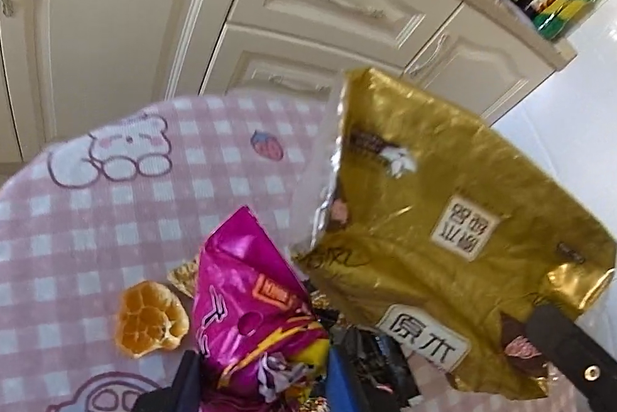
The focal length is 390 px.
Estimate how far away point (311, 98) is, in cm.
80.3
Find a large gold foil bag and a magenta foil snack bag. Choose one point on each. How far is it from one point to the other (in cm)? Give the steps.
Large gold foil bag: at (424, 226), depth ≈ 12.9 cm
Magenta foil snack bag: at (260, 336), depth ≈ 11.2 cm
Difference in the image plane ≈ 6.8 cm
Depth difference = 12.9 − 11.2 = 1.7 cm
Total distance = √(difference in the image plane² + depth difference²) = √(6.8² + 1.7²) = 7.0 cm
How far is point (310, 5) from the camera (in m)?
0.564
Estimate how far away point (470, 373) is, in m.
0.139
